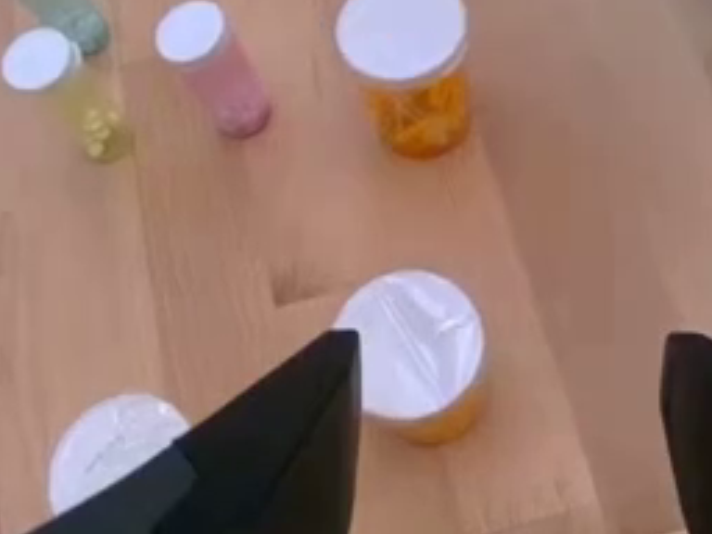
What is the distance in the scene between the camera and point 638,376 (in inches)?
12.41

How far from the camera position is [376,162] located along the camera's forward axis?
365 mm

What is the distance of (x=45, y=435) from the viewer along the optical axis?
0.351m

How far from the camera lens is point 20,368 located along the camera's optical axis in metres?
0.363

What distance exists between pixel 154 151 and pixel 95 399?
10.5cm

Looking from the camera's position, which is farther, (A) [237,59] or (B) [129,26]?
(B) [129,26]

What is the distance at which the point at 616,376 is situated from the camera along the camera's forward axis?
0.317m

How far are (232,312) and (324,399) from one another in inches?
10.70

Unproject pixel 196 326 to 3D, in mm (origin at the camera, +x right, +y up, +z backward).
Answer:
(-60, -22, -355)

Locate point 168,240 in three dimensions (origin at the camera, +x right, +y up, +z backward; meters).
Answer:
(-0.074, 0.011, -0.370)

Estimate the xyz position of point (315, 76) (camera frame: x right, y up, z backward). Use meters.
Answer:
(-0.016, 0.081, -0.385)

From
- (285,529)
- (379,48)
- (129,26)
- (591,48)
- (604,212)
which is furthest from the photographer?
(129,26)

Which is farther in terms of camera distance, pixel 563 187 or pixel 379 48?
pixel 563 187

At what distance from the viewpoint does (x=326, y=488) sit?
0.282ft

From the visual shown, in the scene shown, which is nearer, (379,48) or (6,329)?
(379,48)

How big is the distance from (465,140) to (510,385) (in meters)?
0.101

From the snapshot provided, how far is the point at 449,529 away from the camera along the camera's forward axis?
31.1 centimetres

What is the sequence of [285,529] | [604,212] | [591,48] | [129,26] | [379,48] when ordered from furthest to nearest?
[129,26]
[591,48]
[604,212]
[379,48]
[285,529]

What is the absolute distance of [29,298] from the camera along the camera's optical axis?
37.3cm

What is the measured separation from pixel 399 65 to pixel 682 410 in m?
0.223

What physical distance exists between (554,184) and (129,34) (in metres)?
0.203

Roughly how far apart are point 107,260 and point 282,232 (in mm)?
72

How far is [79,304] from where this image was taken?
1.208 feet
